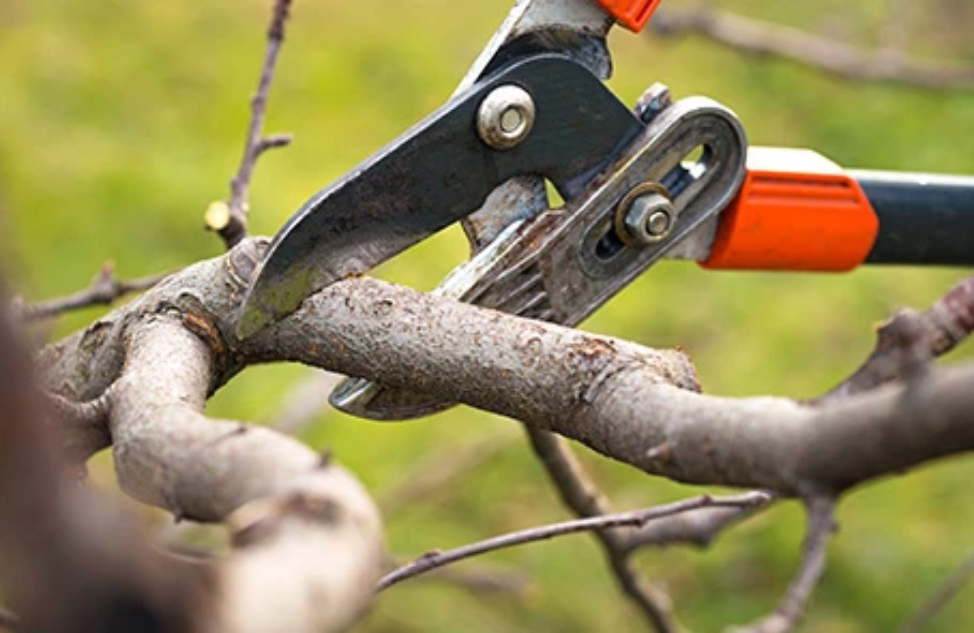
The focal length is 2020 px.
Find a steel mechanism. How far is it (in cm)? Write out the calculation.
Position in the image: (593, 232)
Edge pixels: (352, 413), (739, 125)
Apparent span = sqrt((739 - 352)^2 + (413 - 125)^2) = 482 px
Real span ≈ 13.2 cm
Depth = focal length * real span / apparent span = 2020 * 13.2 / 482 = 55.3 cm
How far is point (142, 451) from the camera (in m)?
0.447
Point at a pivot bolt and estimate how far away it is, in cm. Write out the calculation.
Position in the image: (505, 116)
Edge pixels: (492, 146), (520, 89)
Apparent span = sqrt((520 - 492)^2 + (146 - 89)^2) = 64 px
Real span ≈ 1.7 cm
Depth = focal length * real span / apparent span = 2020 * 1.7 / 64 = 53.7 cm
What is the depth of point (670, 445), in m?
0.436
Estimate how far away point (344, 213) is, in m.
0.514
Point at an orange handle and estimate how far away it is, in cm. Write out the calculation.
Position in the image: (794, 217)
Edge pixels: (719, 226), (874, 211)
Apparent span = sqrt((874 - 719)^2 + (226 - 211)^2) = 156 px
Real span ≈ 4.5 cm
Depth = focal length * real span / apparent span = 2020 * 4.5 / 156 = 58.3 cm
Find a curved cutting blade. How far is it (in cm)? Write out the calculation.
Position in the image: (440, 181)
Edge pixels: (243, 305), (608, 91)
Apparent span = sqrt((608 - 243)^2 + (305 - 91)^2) = 423 px
Real span ≈ 11.0 cm
Depth = focal length * real span / apparent span = 2020 * 11.0 / 423 = 52.5 cm
